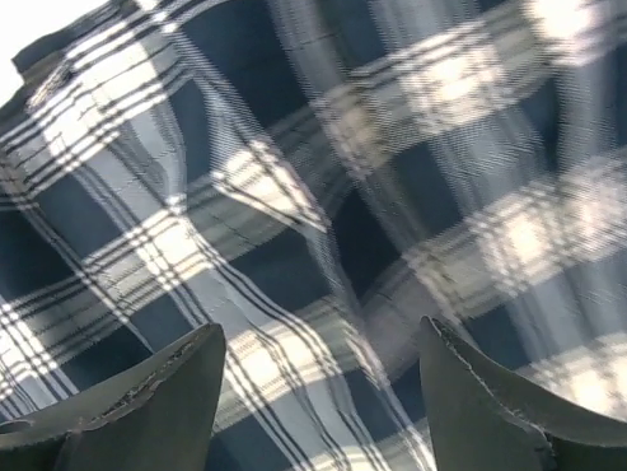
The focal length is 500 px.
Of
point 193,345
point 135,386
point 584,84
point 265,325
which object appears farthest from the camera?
point 265,325

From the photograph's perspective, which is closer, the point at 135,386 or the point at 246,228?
the point at 135,386

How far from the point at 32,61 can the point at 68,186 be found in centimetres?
7.8

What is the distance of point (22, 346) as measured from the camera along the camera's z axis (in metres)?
0.324

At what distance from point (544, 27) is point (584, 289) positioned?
0.124 m

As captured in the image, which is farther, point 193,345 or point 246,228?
point 246,228

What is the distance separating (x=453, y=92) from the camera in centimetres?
24.3

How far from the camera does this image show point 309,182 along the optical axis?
0.246 metres

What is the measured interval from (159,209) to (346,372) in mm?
143

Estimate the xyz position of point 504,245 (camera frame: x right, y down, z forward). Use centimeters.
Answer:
(9.5, 0.5, 24.5)

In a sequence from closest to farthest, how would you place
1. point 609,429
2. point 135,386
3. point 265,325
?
1. point 609,429
2. point 135,386
3. point 265,325

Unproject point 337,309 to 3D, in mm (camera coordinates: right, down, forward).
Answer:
(13, 40, 268)

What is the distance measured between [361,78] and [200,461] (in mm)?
191

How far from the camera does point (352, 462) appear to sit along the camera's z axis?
0.920ft

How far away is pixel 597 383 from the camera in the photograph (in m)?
0.238

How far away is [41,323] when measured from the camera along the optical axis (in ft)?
1.034

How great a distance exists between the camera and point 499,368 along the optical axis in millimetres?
98

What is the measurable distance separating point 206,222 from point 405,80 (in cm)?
12.1

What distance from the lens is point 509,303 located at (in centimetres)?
24.7

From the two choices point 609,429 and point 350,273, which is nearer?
point 609,429

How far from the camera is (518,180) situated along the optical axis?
0.240 m

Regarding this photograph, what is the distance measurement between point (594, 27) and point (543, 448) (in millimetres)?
228

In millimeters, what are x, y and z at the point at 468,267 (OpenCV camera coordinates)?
(79, 17, 252)
